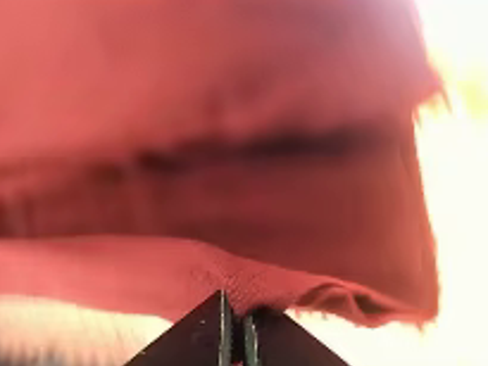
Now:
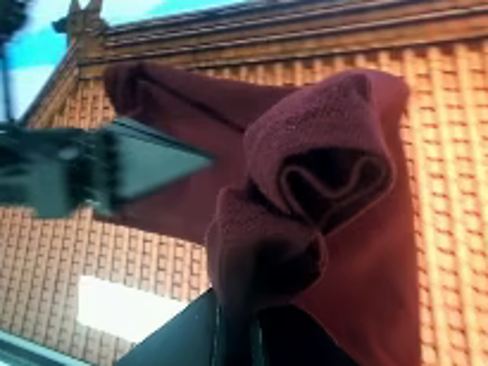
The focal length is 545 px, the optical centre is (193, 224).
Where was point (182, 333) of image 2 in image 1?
on the gripper
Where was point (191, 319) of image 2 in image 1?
on the gripper
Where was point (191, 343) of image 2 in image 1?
on the gripper
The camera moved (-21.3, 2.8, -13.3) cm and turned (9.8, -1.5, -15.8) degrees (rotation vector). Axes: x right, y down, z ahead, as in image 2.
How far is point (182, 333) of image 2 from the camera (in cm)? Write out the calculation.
In image 1: it moves with the camera, so can't triangulate
Depth: about 13.1 cm
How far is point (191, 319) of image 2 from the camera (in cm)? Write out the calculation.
In image 1: it moves with the camera, so can't triangulate
Depth: about 13.9 cm
